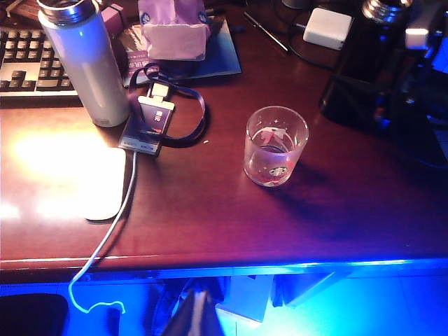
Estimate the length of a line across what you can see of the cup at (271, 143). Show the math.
Real size ≈ 11.3 cm
Edge pixels: (253, 181), (288, 108)
Size in pixels = √((288 − 253)² + (181 − 108)²) = 81 px
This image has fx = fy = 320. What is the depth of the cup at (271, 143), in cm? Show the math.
Distance from the camera = focal length × real size ÷ size in pixels = 320 × 11.3 ÷ 81 = 44.6 cm
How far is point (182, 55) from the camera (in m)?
0.538
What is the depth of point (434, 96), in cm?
40.8
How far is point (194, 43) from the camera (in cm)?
52.1
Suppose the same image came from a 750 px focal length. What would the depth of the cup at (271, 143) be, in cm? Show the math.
Distance from the camera = focal length × real size ÷ size in pixels = 750 × 11.3 ÷ 81 = 104.6 cm
